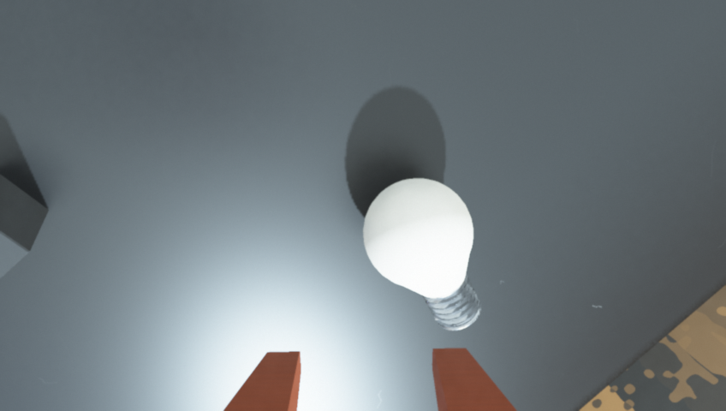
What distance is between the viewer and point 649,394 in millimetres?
549

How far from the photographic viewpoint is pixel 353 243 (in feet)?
1.02

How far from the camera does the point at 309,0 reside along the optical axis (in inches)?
10.07

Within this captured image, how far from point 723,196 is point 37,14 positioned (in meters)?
0.39

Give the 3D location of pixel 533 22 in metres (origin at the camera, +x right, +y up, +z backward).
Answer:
(0.085, 0.090, -0.291)

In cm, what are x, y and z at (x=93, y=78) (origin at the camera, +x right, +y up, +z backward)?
(-11.1, 5.3, -24.3)

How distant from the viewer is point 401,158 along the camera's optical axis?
0.30m

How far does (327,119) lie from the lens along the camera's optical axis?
0.28 m

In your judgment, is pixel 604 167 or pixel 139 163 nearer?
pixel 139 163

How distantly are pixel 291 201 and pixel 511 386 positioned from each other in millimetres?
205

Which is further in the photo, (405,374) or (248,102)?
(405,374)

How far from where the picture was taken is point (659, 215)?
36.7 cm

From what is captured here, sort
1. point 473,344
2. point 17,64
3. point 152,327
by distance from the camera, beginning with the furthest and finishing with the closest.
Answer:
point 473,344 > point 152,327 > point 17,64

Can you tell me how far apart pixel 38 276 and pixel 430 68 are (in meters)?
0.21

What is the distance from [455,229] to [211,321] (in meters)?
0.14

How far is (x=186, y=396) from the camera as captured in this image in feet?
1.04

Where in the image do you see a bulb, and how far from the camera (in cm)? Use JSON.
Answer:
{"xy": [425, 247], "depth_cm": 26.1}

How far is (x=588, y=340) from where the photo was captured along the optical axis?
39.2 cm
